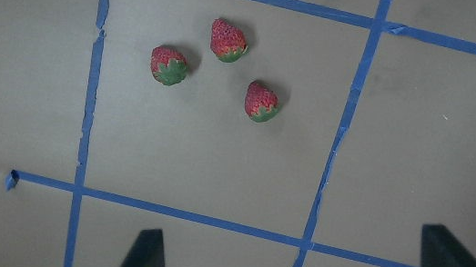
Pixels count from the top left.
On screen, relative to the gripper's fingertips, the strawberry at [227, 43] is higher.
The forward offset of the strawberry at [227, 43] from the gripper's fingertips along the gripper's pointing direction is 0.206 m.
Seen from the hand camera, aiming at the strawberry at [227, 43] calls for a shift up.
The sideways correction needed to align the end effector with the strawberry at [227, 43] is 0.041 m to the left.
